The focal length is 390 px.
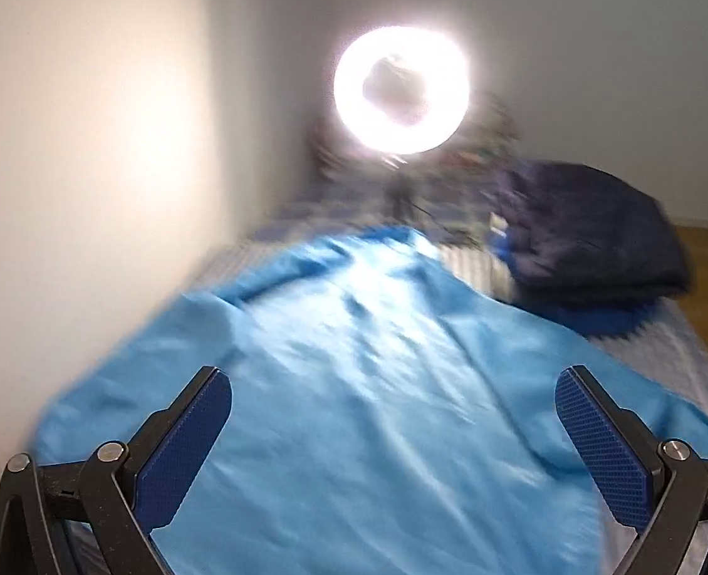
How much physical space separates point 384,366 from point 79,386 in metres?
0.479

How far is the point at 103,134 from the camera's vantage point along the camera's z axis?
1.738ft

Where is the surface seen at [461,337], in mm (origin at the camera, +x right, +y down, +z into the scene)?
(148, 71, 516)

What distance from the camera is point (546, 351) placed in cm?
43.4

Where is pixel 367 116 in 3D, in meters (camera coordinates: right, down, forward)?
(0.023, -0.354, 0.742)

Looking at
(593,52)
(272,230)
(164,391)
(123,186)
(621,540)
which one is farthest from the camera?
(593,52)

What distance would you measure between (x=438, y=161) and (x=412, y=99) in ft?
1.987

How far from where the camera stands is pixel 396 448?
373 mm

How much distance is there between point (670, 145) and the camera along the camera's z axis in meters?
1.327

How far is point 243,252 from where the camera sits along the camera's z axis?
85.4 cm

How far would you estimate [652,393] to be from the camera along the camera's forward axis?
34.1cm

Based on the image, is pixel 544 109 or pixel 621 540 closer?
pixel 621 540

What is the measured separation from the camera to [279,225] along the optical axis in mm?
1017

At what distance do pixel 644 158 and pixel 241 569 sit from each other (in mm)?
2094

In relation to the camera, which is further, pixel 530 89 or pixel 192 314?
pixel 530 89

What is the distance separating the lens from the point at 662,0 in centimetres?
96.5

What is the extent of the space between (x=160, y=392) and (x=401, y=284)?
17.04 inches

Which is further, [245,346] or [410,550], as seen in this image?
[245,346]

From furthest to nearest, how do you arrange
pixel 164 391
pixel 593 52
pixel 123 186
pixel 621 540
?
pixel 593 52, pixel 123 186, pixel 164 391, pixel 621 540

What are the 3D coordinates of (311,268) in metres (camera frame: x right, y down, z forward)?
(-0.082, -0.036, 0.725)

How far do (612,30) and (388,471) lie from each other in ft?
6.333

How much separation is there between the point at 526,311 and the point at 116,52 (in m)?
0.814

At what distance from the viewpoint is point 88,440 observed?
38.7cm
